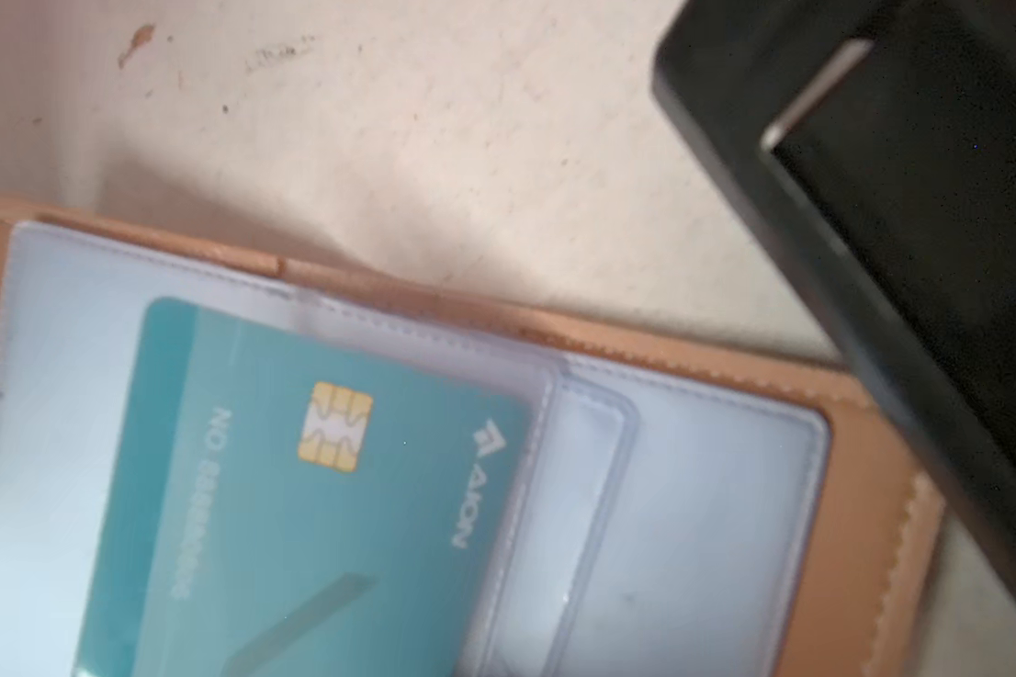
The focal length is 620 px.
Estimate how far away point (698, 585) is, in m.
0.085
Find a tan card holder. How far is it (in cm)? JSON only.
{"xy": [879, 508], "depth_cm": 8.0}
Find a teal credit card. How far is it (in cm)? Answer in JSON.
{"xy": [316, 469], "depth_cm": 8.8}
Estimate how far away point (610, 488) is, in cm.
8.7
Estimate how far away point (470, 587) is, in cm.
9.0
